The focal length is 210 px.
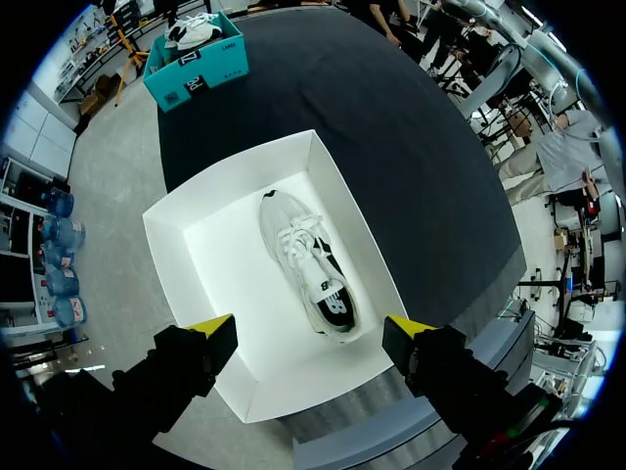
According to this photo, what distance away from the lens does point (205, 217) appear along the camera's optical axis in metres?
0.391

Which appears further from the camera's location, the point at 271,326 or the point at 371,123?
the point at 371,123

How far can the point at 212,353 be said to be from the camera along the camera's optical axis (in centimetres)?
7.5

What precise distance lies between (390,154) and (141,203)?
1.586 metres

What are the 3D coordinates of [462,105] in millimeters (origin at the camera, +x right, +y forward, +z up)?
(864, 752, 769)

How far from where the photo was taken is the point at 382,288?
1.011ft

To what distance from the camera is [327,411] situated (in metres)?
0.364

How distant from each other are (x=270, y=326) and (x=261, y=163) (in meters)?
0.302

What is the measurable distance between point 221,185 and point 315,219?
0.171m

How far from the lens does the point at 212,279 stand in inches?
14.83

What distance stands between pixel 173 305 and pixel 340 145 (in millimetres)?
461

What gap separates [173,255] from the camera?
0.304m

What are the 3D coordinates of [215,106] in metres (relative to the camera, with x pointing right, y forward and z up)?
(-0.260, 0.432, 0.362)

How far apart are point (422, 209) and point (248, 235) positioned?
397mm

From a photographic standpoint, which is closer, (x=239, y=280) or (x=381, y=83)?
(x=239, y=280)

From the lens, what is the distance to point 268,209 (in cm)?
35.1

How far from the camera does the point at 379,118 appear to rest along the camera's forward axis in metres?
0.465

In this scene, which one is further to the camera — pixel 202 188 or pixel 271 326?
pixel 271 326

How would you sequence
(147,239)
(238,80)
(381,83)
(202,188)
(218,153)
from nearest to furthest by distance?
(202,188) < (218,153) < (238,80) < (381,83) < (147,239)

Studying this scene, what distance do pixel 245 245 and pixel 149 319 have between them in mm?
1302

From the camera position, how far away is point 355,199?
0.428 meters

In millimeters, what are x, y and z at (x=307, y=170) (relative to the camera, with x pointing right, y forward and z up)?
(-8, 416, 144)

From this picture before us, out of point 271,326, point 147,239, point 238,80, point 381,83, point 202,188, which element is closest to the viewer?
point 202,188
